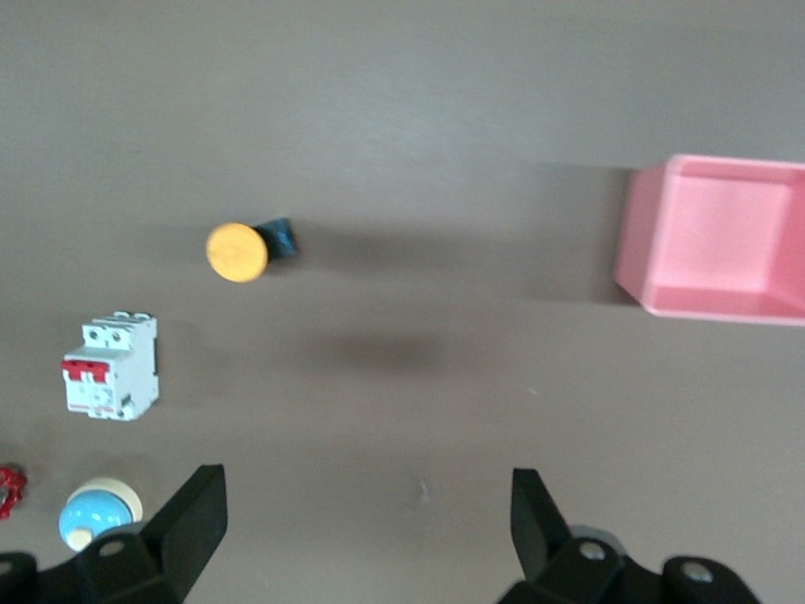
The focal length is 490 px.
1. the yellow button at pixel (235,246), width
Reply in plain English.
Best guess: 0.040 meters.
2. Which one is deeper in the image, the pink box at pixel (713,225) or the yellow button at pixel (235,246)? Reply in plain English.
That would be the pink box.
